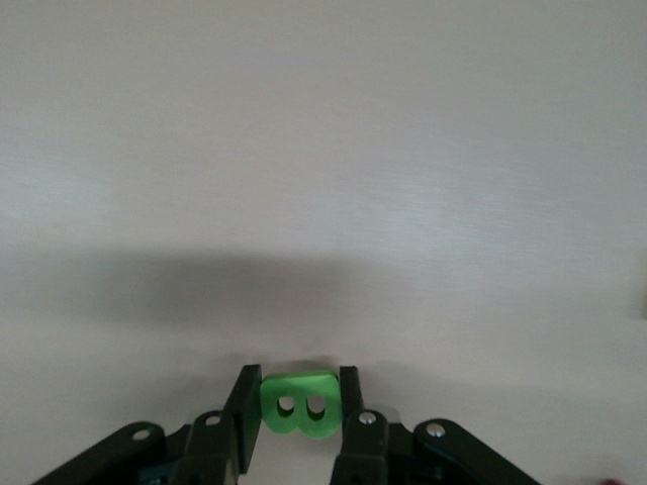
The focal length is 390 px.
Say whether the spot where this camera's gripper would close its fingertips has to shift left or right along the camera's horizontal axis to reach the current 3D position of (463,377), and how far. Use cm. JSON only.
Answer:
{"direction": "right", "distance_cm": 7.2}

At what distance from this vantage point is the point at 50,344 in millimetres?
175

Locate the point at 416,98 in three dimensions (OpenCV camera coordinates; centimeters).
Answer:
(4.1, -6.6, 17.6)

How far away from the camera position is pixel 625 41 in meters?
0.176

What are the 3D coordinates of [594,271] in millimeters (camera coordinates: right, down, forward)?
(121, 12, 174)

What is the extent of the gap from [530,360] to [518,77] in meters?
0.128

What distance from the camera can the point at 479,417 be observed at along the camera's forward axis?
0.173 meters

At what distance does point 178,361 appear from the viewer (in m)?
0.174

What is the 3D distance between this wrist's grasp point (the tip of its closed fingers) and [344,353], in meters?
0.024

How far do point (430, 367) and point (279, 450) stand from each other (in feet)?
0.251

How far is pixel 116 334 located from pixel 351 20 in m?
0.177

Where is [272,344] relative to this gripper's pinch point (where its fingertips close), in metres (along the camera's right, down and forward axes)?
(-0.013, -0.015, 0.010)

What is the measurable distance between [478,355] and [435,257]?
48 millimetres

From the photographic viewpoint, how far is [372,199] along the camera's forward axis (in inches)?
6.90

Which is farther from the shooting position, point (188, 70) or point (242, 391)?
point (188, 70)

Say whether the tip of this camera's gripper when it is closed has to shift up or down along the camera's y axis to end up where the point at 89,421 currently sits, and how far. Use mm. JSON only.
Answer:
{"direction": "down", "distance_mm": 20}

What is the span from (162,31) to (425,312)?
175mm

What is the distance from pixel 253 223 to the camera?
17.5 cm

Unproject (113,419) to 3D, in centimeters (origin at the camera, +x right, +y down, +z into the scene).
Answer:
(-9.5, 7.9, 17.4)

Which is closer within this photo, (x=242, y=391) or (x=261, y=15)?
(x=242, y=391)

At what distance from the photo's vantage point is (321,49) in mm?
177

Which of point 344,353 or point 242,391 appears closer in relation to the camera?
point 242,391

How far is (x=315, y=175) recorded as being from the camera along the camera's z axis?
0.176m

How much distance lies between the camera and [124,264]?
0.175 m

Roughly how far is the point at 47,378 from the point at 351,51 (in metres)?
0.202
